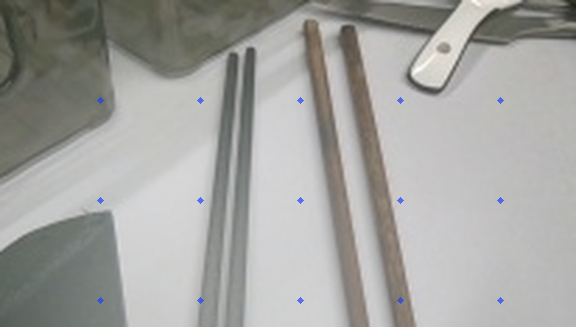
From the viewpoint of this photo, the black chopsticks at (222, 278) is 18.2cm away.
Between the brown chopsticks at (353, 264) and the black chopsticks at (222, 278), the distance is 3.9cm.
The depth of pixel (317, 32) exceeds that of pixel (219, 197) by 6.6cm.
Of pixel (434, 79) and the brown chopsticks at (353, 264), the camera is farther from pixel (434, 79).
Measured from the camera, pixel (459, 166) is 22.3cm away.
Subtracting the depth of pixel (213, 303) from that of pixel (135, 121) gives 5.3cm.
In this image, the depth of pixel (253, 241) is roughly 19.4cm.
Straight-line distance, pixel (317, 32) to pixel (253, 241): 11.3cm.
